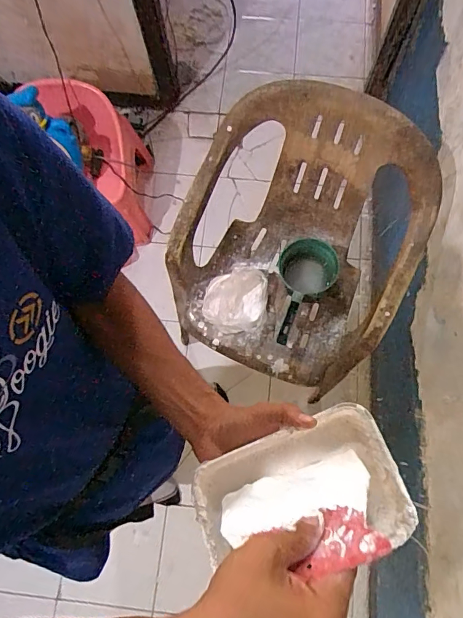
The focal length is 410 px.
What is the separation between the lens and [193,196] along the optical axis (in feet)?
3.154

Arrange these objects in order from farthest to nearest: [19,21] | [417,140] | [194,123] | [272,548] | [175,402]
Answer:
[194,123]
[19,21]
[417,140]
[175,402]
[272,548]

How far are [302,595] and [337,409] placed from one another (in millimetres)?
155

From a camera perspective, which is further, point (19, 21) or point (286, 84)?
point (19, 21)

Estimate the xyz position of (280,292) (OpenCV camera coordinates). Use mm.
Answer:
(132, -44, 1103)

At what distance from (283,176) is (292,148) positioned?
3.43 inches

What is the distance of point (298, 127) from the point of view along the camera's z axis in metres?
0.928

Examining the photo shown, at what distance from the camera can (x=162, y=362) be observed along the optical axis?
0.448 m

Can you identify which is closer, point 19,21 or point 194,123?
point 19,21

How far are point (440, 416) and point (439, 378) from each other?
0.080m

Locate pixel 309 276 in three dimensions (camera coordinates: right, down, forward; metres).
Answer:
(0.205, -0.085, 1.078)

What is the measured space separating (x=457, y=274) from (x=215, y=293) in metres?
0.560

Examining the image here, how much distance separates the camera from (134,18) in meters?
1.352

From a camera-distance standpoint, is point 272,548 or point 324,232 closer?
point 272,548

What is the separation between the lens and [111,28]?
4.705 feet

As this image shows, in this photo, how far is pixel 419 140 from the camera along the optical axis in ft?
2.722

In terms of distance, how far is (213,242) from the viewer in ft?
5.523

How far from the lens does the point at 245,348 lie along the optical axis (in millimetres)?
1072

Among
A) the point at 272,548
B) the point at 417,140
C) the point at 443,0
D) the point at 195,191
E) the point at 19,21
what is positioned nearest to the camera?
the point at 272,548

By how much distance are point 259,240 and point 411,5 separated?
1.021 meters

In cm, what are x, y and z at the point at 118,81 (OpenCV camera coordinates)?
(-45.7, -91.9, 165.6)

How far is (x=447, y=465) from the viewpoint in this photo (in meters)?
0.846

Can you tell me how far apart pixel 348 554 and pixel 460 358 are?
2.205ft
